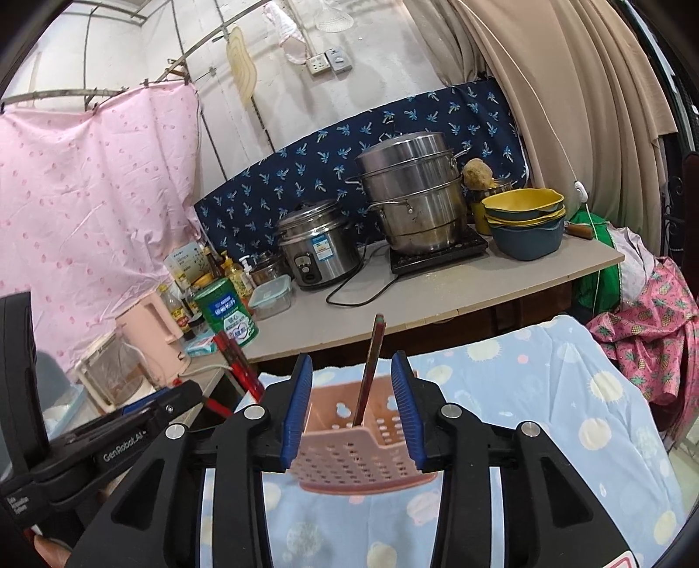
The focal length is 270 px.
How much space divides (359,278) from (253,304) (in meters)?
0.350

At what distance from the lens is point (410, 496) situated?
250 millimetres

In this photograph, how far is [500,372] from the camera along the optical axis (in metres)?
0.368

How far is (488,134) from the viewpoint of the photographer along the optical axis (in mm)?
769

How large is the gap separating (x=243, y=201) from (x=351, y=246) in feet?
1.864

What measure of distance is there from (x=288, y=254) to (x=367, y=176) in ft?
1.173

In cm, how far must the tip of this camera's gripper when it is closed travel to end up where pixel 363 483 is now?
23.2

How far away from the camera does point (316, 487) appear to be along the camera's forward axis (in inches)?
11.28

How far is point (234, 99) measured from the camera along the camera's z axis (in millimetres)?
952

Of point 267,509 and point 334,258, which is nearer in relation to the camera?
point 267,509

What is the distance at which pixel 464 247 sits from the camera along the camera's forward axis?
0.685 m

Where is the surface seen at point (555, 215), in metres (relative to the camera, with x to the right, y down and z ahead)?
(0.482, -0.184, 0.485)

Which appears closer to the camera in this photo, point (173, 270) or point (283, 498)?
point (283, 498)

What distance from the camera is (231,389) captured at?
0.685 meters

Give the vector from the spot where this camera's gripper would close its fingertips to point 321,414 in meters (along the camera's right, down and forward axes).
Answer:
(-0.036, 0.104, 0.164)

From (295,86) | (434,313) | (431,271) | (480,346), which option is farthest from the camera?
(295,86)

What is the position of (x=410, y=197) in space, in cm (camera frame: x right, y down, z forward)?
(14.7, -24.2, 64.0)

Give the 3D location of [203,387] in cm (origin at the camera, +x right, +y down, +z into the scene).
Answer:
(-34.5, 22.0, 53.9)

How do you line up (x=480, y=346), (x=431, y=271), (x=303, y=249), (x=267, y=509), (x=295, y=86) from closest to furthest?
1. (x=267, y=509)
2. (x=480, y=346)
3. (x=431, y=271)
4. (x=303, y=249)
5. (x=295, y=86)

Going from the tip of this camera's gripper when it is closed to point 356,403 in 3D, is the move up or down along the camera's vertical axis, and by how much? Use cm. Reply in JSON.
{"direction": "down", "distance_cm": 8.6}

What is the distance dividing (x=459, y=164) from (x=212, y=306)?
0.890 m

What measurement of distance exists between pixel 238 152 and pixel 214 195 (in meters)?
0.233

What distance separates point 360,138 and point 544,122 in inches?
27.81

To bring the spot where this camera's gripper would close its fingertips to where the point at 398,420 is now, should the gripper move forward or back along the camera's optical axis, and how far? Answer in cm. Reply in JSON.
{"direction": "forward", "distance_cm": 15.9}

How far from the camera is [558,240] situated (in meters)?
0.538

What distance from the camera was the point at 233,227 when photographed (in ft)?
3.803

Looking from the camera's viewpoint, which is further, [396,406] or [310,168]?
[310,168]
